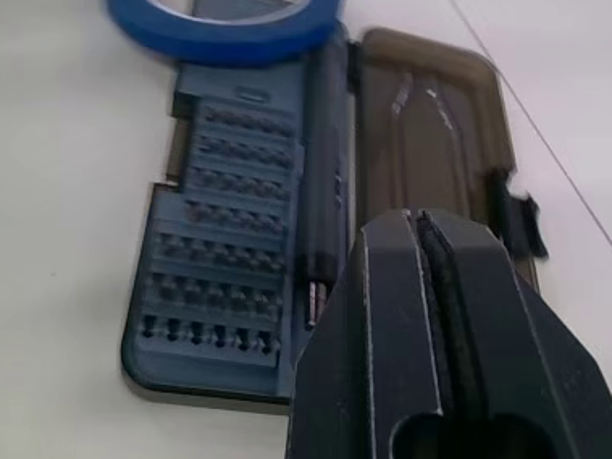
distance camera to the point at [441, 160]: 31.0 cm
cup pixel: Not in the image
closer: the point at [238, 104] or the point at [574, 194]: The point at [238, 104]
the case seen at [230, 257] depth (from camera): 23.6 cm
